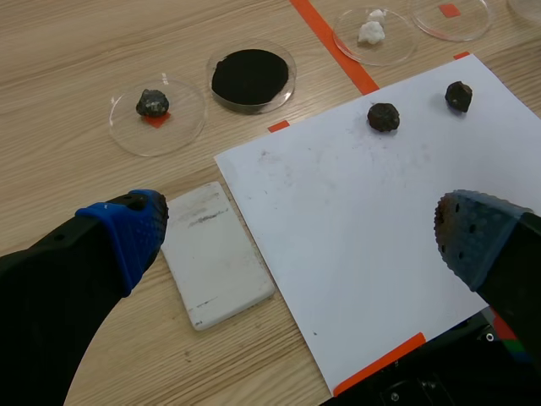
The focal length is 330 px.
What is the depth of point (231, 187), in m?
0.287
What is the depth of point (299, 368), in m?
0.229
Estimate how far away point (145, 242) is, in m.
0.098
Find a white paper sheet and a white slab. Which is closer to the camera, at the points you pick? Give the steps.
White paper sheet: at (336, 198), depth: about 28.2 cm
White slab: at (221, 277), depth: about 24.4 cm
Depths: 24.4 < 28.2
Closer to the camera: white slab
